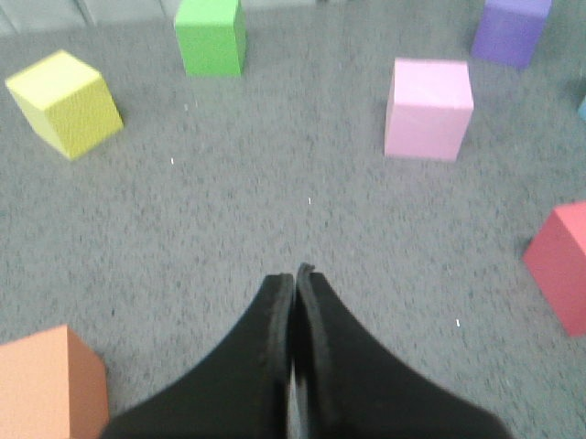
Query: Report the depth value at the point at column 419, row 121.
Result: Looks like 37.4 centimeters.
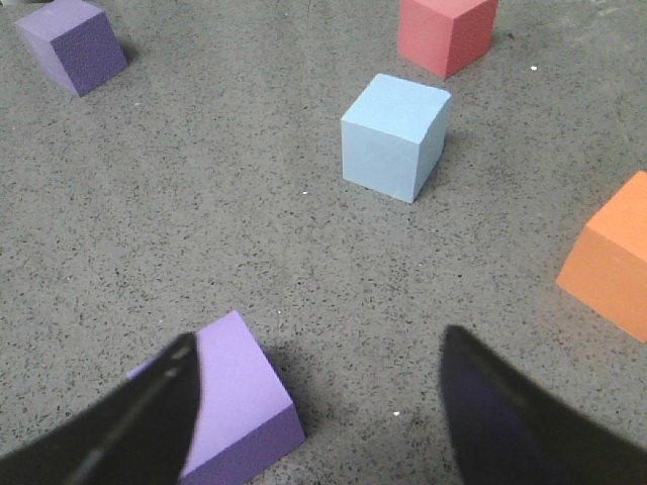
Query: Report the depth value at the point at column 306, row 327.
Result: Looks like 32.0 centimeters.
